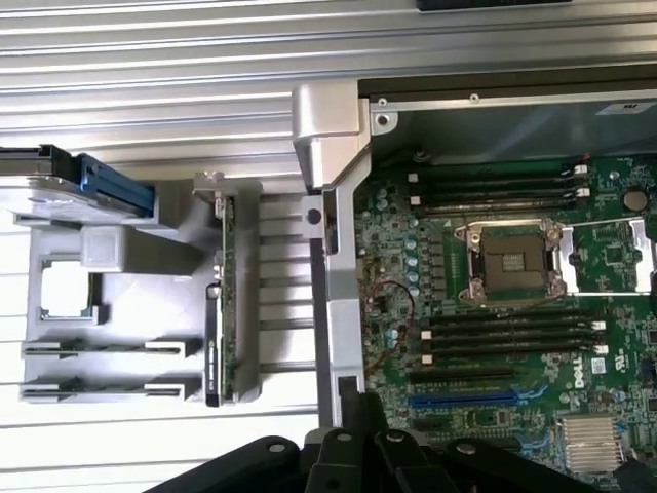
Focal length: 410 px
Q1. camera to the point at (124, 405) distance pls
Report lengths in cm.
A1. approximately 37.7 centimetres

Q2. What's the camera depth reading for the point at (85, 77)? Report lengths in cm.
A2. approximately 40.4 centimetres

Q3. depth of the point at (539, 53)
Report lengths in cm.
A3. approximately 39.2 centimetres

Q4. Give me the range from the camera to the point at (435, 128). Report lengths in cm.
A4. approximately 26.7 centimetres

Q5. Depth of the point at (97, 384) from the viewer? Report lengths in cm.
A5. approximately 37.0 centimetres

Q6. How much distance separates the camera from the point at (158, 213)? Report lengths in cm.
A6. approximately 34.6 centimetres

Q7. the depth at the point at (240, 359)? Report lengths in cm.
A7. approximately 36.2 centimetres

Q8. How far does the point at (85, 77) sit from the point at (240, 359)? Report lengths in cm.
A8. approximately 32.3 centimetres

